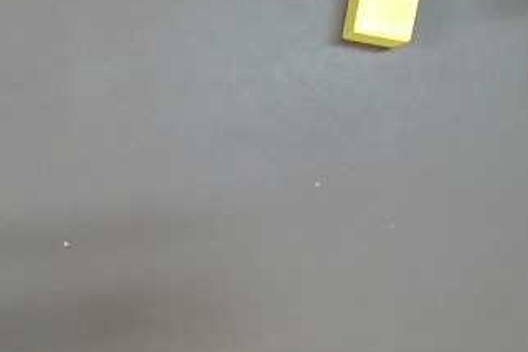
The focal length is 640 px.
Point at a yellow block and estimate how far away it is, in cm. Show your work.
Location: (383, 5)
Endpoints: (348, 4), (414, 18)
Span in pixels = √((414 - 348)² + (18 - 4)²) = 67 px
Real span ≈ 5.6 cm
Depth = focal length × real span / span in pixels = 640 × 5.6 / 67 = 53.5 cm
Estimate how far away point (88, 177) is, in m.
0.604
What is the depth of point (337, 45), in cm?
58.2
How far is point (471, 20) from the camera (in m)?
0.575
